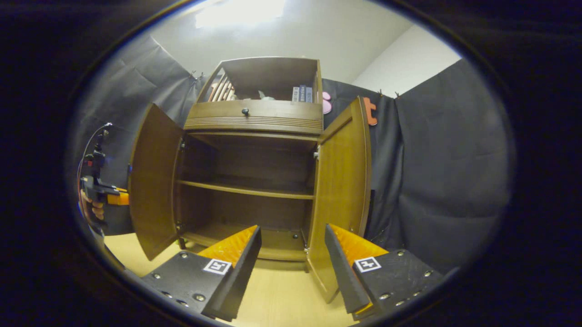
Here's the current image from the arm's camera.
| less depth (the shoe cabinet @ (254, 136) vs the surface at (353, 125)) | The surface at (353, 125) |
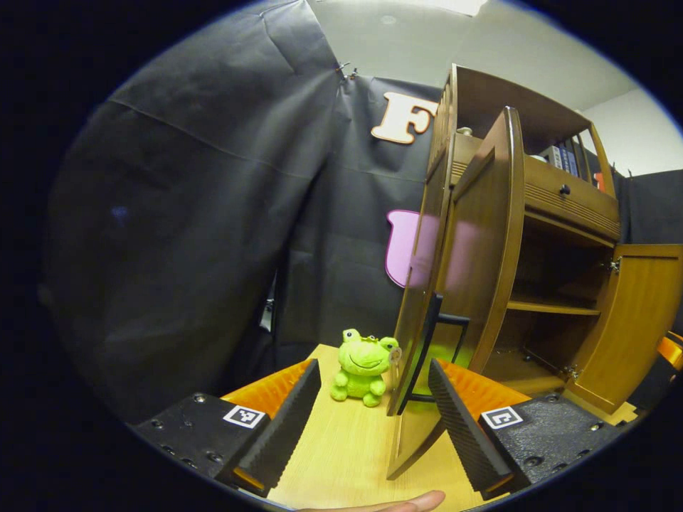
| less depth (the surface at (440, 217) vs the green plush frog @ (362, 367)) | The surface at (440, 217) |
